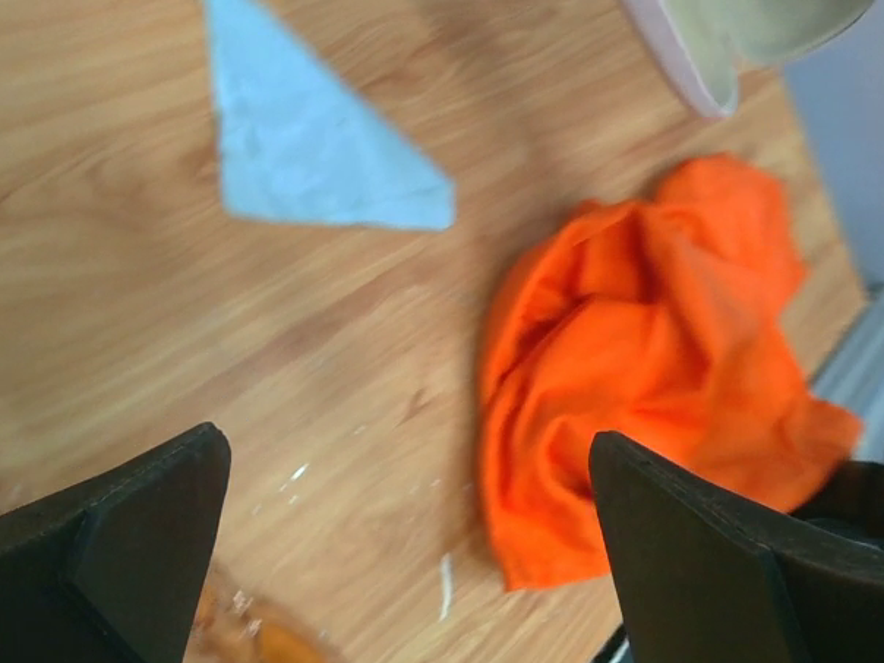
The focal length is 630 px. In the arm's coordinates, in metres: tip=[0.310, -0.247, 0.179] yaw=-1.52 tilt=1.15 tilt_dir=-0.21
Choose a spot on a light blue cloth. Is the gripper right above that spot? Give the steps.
Light blue cloth: pixel (322, 167)
Spot straight below the gripper: (224, 457)
Gap right in the picture ≈ 0.036 m
Gap up in the picture ≈ 0.149 m
Picture right, in the arm's axes = (cos(yaw), sin(yaw)) = (cos(-1.52), sin(-1.52)) = (0.051, -0.999)
Picture up, in the arm's axes = (-sin(yaw), cos(yaw)) = (0.999, 0.051)
Move = gap right × picture right + gap up × picture up = 0.036 × (0.051, -0.999) + 0.149 × (0.999, 0.051) = (0.151, -0.028) m
New position = tip + move = (0.310, -0.247) + (0.151, -0.028) = (0.461, -0.275) m
Distance to move = √(0.151² + (-0.028)²) = 0.154 m
Lined up (within 0.02 m)? 0.154 ≥ 0.02, so no
